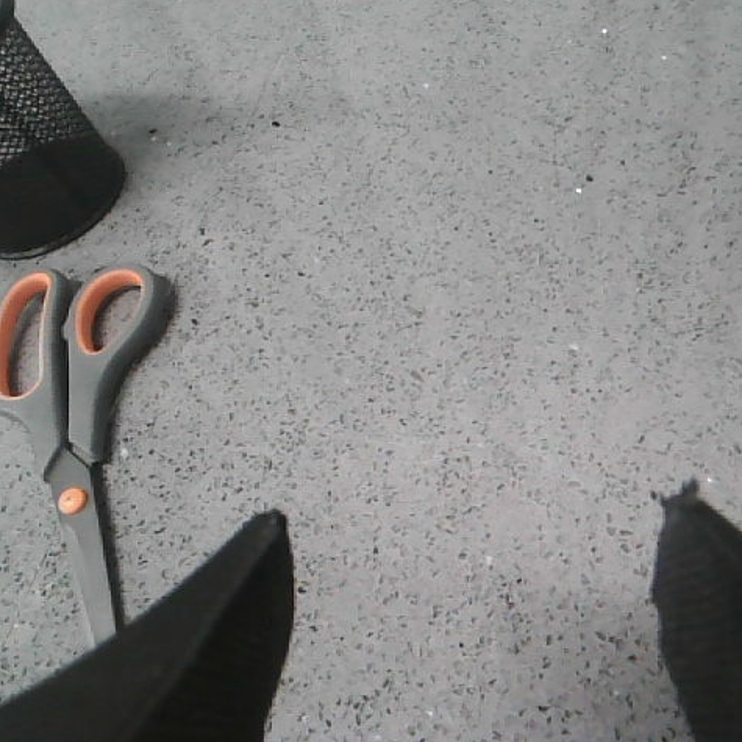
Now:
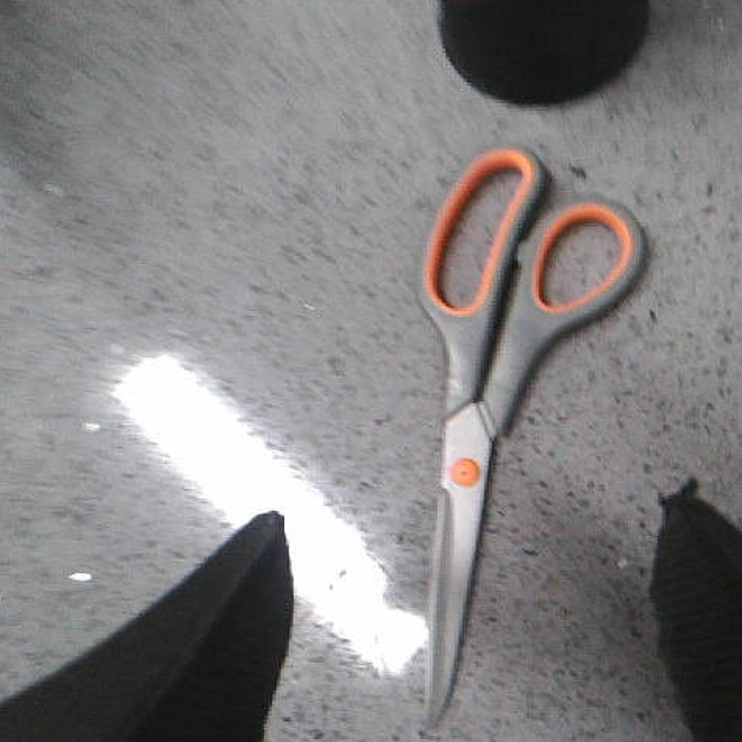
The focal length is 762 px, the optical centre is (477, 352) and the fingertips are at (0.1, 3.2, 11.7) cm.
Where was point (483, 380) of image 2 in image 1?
[66, 428]
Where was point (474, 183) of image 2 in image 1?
[14, 310]
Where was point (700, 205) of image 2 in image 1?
[200, 242]
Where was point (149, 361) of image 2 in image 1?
out of view
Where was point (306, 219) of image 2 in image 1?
out of view
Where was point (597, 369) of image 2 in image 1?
[166, 377]
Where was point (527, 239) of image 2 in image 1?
[66, 321]
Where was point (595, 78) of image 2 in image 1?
[94, 214]
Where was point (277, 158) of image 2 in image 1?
out of view
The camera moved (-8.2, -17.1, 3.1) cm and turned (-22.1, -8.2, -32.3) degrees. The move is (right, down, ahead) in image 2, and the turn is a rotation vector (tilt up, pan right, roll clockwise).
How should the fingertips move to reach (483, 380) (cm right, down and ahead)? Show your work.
Match in image 1: (66, 428)
Lens distortion: small
Corrected for the turn = (66, 428) rotated by (22.1, 8.2, 32.3) degrees = (270, -66)
Shift in y = -66 - 380 = -446 px
Pixels from centre = -66 - 352 = -418 px
Depth = (focal length × move down - pixels from centre × move ahead) / shift = (762 × (-17.1) - (-418) × 3.1) / (-446) = (-13030.2 - (-1295.8)) / (-446) = -11734.4 / (-446) = 26.3 cm
Right of the camera = (x - centre x) × depth / focal length = (483 - 477) × 26.3 / 762 = 0.2 cm
Down from the camera = (y - centre y) × depth / focal length = (380 - 352) × 26.3 / 762 = 1.0 cm
From the fingertips = (right, down, depth) - fingertips = (0.2, 1.0, 26.3) - (0.1, 3.2, 11.7) = (0.1, -2.2, 14.6) cm
Would the fingertips close on that exact spot? no
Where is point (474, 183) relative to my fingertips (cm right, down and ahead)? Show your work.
Match in image 1: (14, 310)
Lens distortion: small
Corrected for the turn = (14, 310) rotated by (22.1, 8.2, 32.3) degrees = (272, -224)
Shift in y = -224 - 183 = -407 px
Pixels from centre = -224 - 352 = -576 px
Depth = (focal length × move down - pixels from centre × move ahead) / shift = (762 × (-17.1) - (-576) × 3.1) / (-407) = (-13030.2 - (-1785.6)) / (-407) = -11244.6 / (-407) = 27.6 cm
Right of the camera = (x - centre x) × depth / focal length = (474 - 477) × 27.6 / 762 = -0.1 cm
Down from the camera = (y - centre y) × depth / focal length = (183 - 352) × 27.6 / 762 = -6.1 cm
From the fingertips = (right, down, depth) - fingertips = (-0.1, -6.1, 27.6) - (0.1, 3.2, 11.7) = (-0.2, -9.3, 15.9) cm
Would the fingertips close on that exact spot? no
